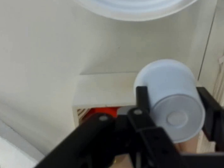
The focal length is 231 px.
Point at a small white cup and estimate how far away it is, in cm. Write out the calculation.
Pixel: (170, 81)
Opposite edges: (151, 62), (196, 134)
Apparent size = √((196 - 151)² + (134 - 62)²) = 85 px
Physical size ≈ 6.1 cm
Depth = focal length × physical size / apparent size = 231 × 6.1 / 85 = 16.6 cm
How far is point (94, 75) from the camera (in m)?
0.26
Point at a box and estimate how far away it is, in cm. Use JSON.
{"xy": [104, 90], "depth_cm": 23.3}
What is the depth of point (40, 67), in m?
0.26
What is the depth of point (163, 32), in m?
0.25
